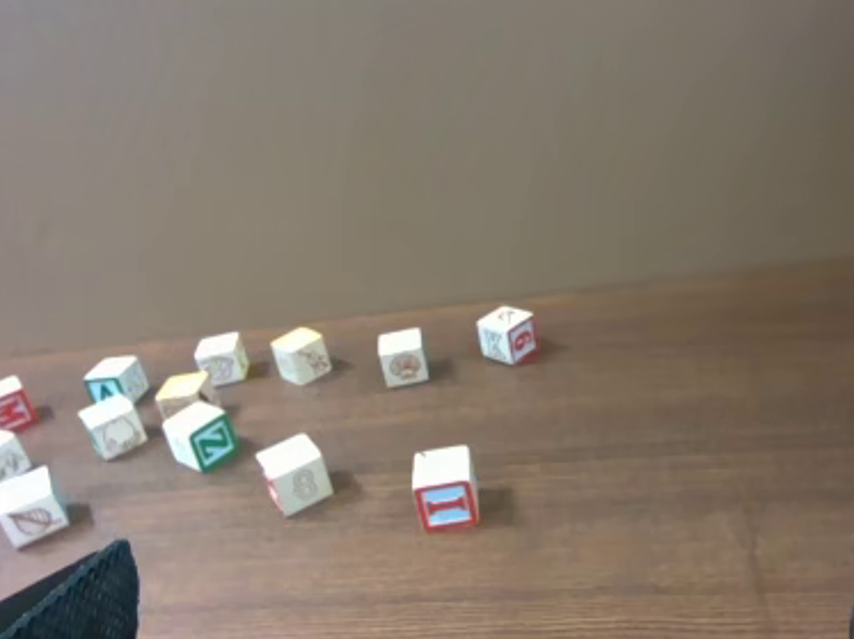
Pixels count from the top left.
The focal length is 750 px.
Question: What's the straight-line gap from fingertip to the white cube at pixel column 291, row 463?
Answer: Looks like 338 millimeters.

